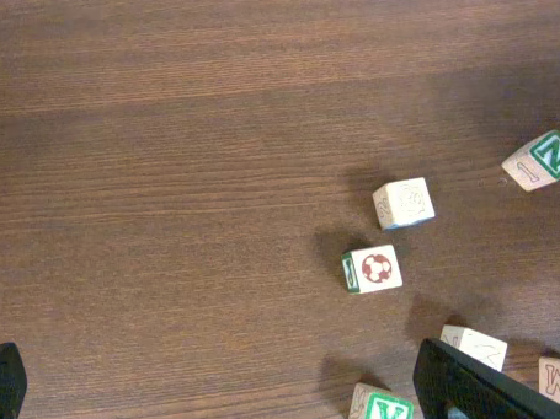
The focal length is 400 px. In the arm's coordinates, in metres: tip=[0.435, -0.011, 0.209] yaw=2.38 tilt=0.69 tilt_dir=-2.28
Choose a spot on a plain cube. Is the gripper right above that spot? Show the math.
Plain cube: pixel (403, 203)
Where the gripper would land: (233, 331)
Gap right in the image ~ 0.124 m
Gap up in the image ~ 0.092 m
Image right, in the arm's axes = (cos(yaw), sin(yaw)) = (cos(2.38), sin(2.38)) = (-0.724, 0.690)
Image up, in the arm's axes = (-sin(yaw), cos(yaw)) = (-0.690, -0.724)
Move = gap right * image right + gap up * image up = 0.124 * (-0.724, 0.690) + 0.092 * (-0.690, -0.724) = (-0.153, 0.019) m
New position = tip + move = (0.435, -0.011) + (-0.153, 0.019) = (0.282, 0.008) m
Distance to move = sqrt((-0.153)**2 + 0.019**2) = 0.154 m
Lined up (within 0.02 m)? 0.154 >= 0.02, so no
